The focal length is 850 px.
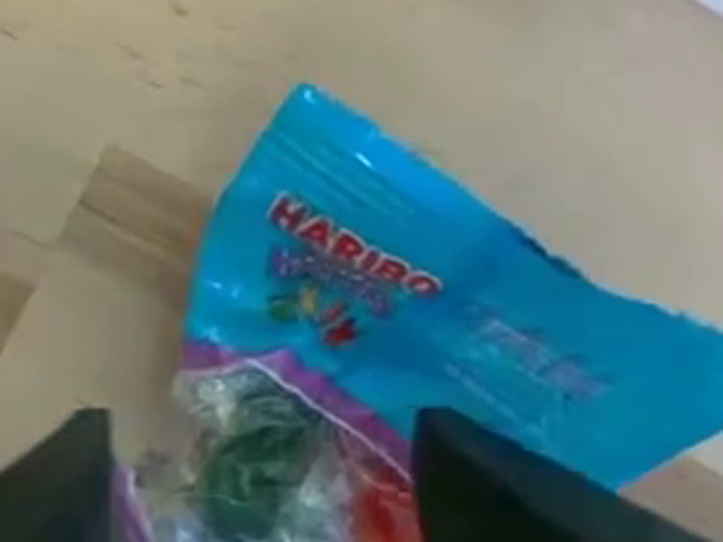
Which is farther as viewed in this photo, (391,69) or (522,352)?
(391,69)

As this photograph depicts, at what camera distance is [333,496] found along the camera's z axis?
0.122m

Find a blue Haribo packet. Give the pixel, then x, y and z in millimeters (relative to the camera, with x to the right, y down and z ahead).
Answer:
(451, 315), at (11, 6, 113)

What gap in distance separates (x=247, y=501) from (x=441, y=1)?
0.081m

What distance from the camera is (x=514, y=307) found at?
0.113 meters

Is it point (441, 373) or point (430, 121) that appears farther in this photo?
point (430, 121)

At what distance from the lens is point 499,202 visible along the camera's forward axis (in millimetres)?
140

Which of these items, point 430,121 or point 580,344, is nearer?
point 580,344

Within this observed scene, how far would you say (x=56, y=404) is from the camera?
0.433ft

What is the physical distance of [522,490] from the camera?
8.5 centimetres

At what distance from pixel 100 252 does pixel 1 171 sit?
0.067ft

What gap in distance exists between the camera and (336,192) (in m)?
0.109

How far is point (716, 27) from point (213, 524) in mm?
107

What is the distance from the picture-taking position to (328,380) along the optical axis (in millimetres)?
117

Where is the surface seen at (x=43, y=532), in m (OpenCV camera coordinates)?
(-0.026, 0.021, 0.065)

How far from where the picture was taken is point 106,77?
13.1 centimetres

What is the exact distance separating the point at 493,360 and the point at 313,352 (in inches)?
0.92

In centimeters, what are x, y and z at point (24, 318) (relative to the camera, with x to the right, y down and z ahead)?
(-5.4, 0.7, 13.0)
